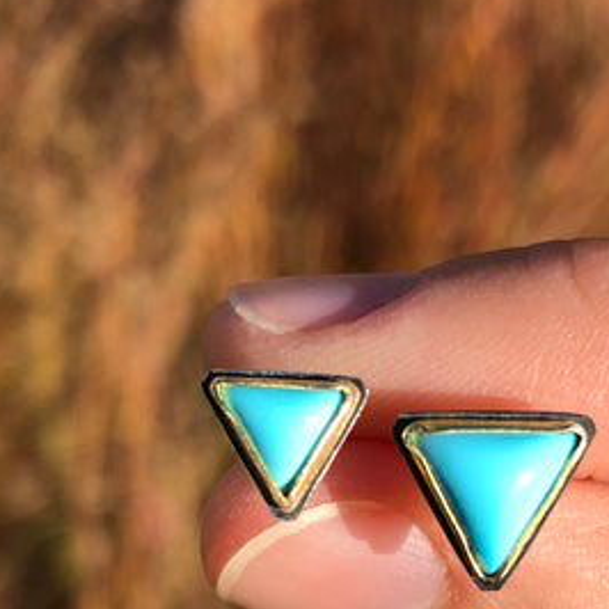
> how wide the triangular stud earring @ x=493, y=479 is? Round it.
Around 1 centimeter
> Give me the range from the camera to the triangular stud earring @ x=493, y=479. Round it.
Around 10 centimeters
> Depth estimate for the gold bezel setting @ x=486, y=424, please. Round it.
Around 10 centimeters
